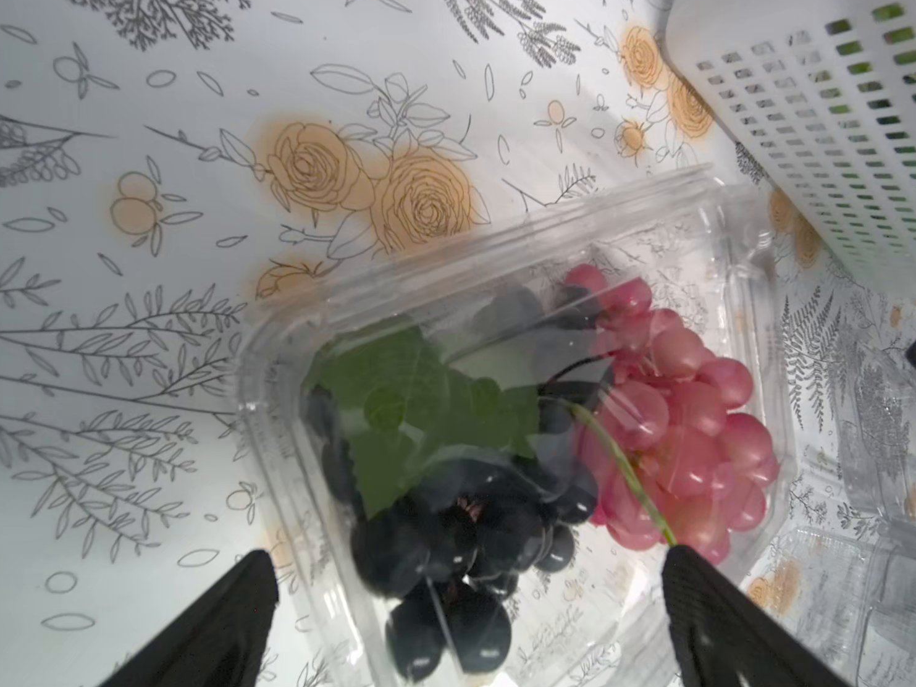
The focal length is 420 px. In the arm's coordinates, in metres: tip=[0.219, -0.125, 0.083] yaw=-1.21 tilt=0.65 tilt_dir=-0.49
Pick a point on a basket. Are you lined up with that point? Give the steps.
Basket: pixel (834, 60)
Going straight down, the gripper lands at: (370, 464)
Gap right in the image ≈ 0.161 m
Gap up in the image ≈ 0.142 m
Image right, in the arm's axes = (cos(yaw), sin(yaw)) = (cos(-1.21), sin(-1.21)) = (0.353, -0.936)
Image up, in the arm's axes = (-sin(yaw), cos(yaw)) = (0.936, 0.353)
Move = gap right × image right + gap up × image up = 0.161 × (0.353, -0.936) + 0.142 × (0.936, 0.353) = (0.190, -0.101) m
Target = tip + move = (0.219, -0.125) + (0.190, -0.101) = (0.409, -0.226) m
Distance to move = √(0.190² + (-0.101)²) = 0.215 m
Lined up (within 0.02 m)? 0.215 ≥ 0.02, so no
